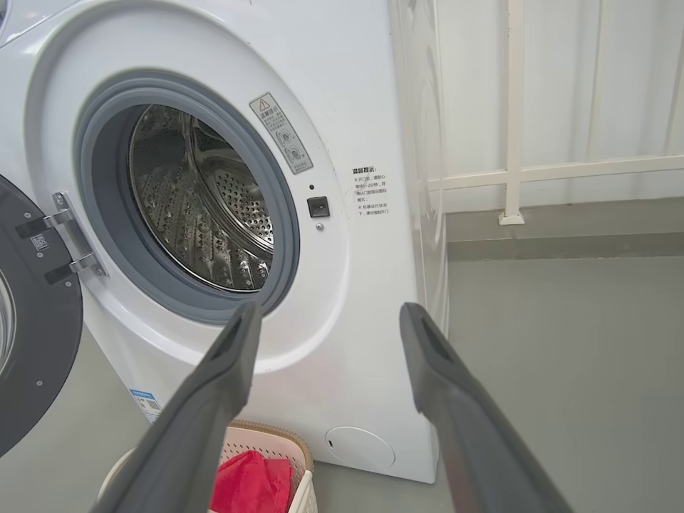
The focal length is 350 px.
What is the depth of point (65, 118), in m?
0.436
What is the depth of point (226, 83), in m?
0.345
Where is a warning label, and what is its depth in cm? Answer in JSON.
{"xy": [264, 105], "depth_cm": 34.2}
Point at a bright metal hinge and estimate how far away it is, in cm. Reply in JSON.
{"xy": [39, 225], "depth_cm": 48.0}
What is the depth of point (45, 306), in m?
0.496
